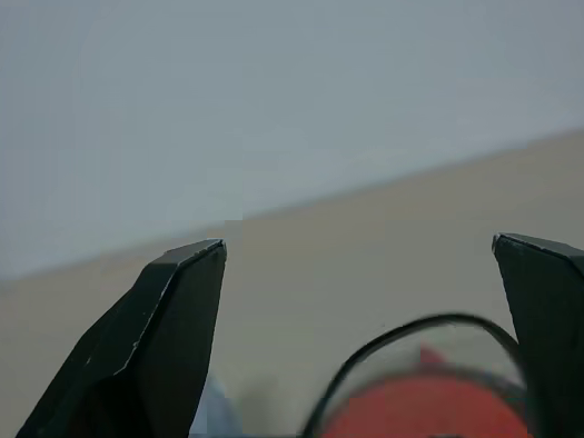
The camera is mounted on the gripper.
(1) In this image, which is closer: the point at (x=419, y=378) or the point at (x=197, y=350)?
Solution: point at (x=197, y=350)
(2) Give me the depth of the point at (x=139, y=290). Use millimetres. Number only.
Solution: 72
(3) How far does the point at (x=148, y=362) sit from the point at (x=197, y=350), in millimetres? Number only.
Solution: 21
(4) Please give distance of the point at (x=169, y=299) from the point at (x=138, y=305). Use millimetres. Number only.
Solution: 5
